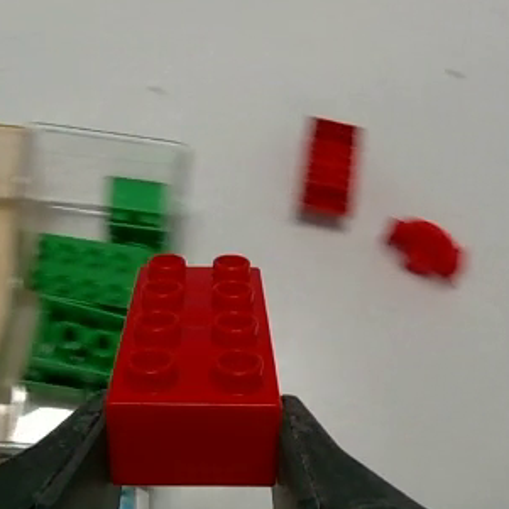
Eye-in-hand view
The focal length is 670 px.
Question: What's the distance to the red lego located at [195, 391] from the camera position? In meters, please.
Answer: about 0.122 meters

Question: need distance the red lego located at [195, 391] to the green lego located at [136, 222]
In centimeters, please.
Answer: about 25.1 centimeters

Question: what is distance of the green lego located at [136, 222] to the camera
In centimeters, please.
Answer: about 35.9 centimeters

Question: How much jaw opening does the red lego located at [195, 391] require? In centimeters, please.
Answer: about 3.1 centimeters

